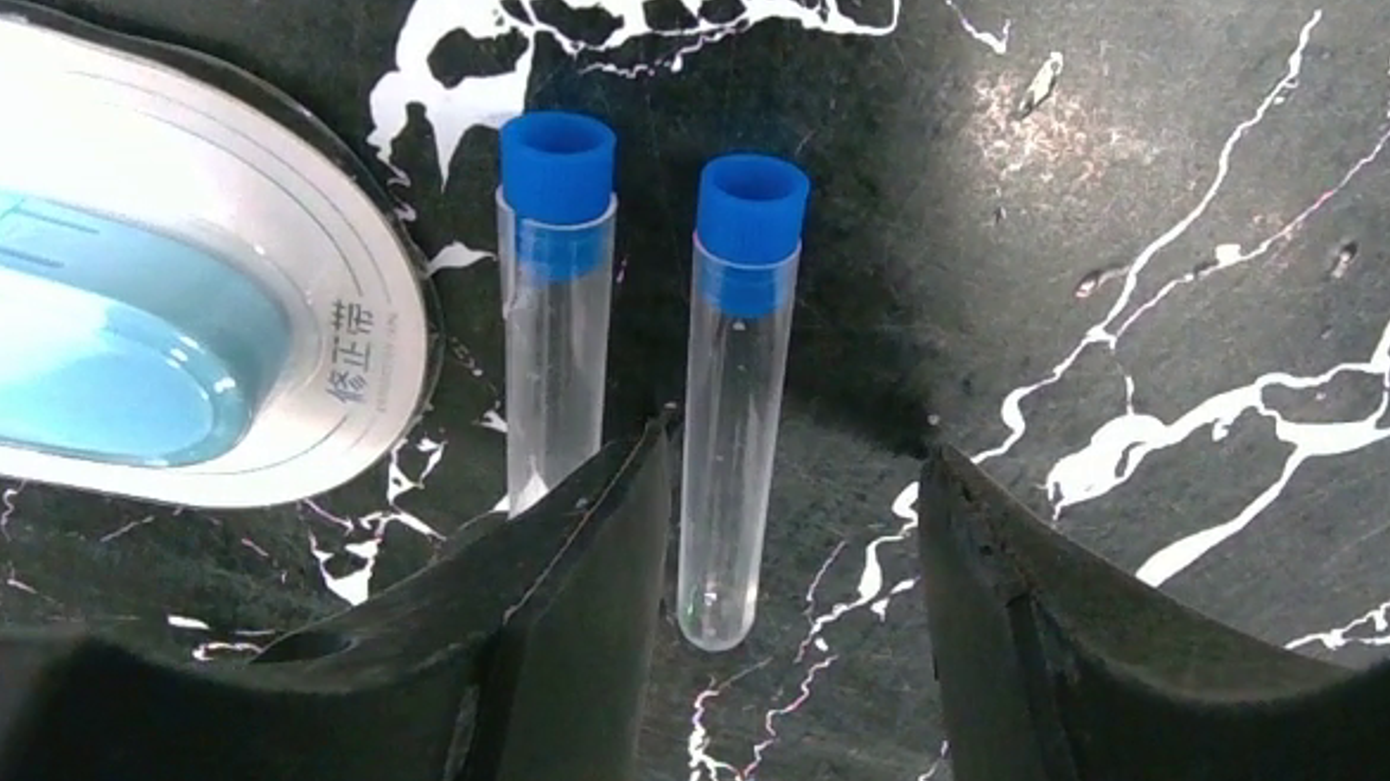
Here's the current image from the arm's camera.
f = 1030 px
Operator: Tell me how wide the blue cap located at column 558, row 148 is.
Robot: Probably around 0.5 inches.
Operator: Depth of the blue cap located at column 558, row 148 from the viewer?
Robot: The depth is 4.7 inches.
